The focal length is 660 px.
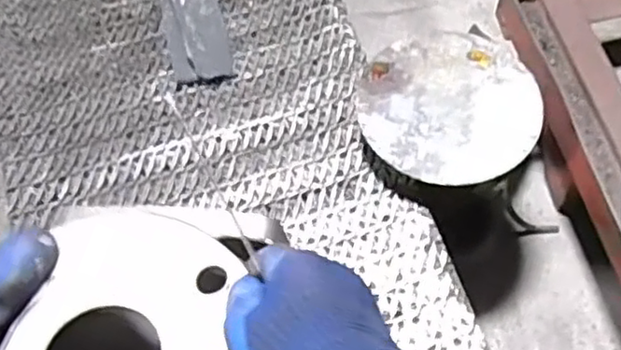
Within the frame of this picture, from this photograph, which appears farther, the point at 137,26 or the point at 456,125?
the point at 137,26

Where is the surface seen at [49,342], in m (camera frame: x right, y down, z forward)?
(-0.141, 0.091, 0.356)

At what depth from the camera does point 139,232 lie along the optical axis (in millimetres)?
390

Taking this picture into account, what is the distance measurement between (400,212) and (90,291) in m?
0.316

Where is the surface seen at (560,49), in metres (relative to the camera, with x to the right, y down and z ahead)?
(0.301, -0.149, 0.808)

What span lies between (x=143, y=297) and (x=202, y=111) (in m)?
0.338

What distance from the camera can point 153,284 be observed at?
370 millimetres

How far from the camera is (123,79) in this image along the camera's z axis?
0.703m

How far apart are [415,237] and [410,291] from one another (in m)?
0.052

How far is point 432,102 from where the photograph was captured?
2.012 feet

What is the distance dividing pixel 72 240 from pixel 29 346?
6.5 cm

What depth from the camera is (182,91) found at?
68.9cm

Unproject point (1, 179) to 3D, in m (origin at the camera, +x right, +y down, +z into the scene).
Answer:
(-0.293, 0.007, 0.644)

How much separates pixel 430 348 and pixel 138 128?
0.356m

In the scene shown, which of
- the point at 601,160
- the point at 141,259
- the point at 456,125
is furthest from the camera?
the point at 601,160

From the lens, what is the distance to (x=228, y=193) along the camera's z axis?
0.631 metres

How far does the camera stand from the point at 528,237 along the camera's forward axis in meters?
0.795

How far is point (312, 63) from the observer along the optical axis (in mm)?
701

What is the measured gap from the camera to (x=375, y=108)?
61.1 cm

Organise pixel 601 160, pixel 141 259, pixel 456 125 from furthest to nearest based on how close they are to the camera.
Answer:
pixel 601 160 → pixel 456 125 → pixel 141 259

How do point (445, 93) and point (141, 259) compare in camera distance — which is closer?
point (141, 259)

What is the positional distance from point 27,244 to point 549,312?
58.8cm
